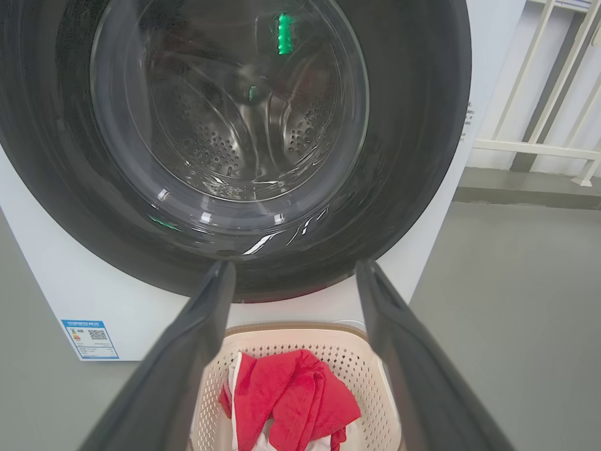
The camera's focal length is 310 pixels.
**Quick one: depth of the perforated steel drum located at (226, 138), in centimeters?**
approximately 41.6cm

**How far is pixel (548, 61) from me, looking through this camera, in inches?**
approximately 52.3in

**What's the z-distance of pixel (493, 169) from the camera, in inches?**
approximately 65.5in

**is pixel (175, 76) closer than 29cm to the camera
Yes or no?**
no

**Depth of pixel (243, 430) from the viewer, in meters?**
approximately 0.430m

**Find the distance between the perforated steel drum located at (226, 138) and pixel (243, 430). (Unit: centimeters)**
approximately 41.9cm

